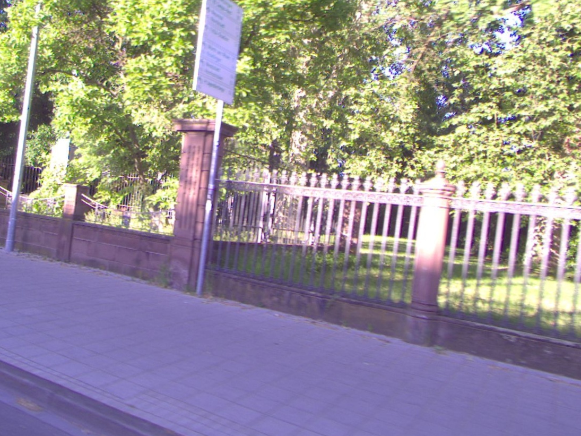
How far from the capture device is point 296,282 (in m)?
8.71

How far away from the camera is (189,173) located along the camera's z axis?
868 cm

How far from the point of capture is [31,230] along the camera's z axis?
1055 cm

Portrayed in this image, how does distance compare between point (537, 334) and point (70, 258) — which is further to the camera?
point (70, 258)

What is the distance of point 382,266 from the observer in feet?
56.7

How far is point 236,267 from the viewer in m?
8.45

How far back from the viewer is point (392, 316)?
7.25 meters

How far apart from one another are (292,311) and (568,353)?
3.38 meters

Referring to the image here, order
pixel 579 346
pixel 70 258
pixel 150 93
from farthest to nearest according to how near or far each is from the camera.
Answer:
pixel 70 258, pixel 150 93, pixel 579 346

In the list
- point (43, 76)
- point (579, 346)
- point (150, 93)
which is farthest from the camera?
point (43, 76)

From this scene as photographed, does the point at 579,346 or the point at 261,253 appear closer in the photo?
the point at 579,346

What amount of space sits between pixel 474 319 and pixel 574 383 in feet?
3.87

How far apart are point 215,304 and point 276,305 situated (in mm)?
935

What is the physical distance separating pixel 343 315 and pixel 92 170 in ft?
29.3

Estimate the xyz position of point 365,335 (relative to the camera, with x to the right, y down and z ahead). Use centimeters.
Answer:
(94, 148, 704)

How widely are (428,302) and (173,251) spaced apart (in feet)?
13.6

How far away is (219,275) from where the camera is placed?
332 inches

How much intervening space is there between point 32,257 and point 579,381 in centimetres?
928

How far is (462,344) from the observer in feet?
22.5

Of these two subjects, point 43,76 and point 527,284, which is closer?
point 43,76

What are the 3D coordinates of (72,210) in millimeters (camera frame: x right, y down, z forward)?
(-4370, -152, 10017)

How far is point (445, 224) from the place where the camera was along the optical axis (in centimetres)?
701

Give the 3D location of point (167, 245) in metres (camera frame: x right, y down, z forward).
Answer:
(-2.14, 0.46, 8.90)
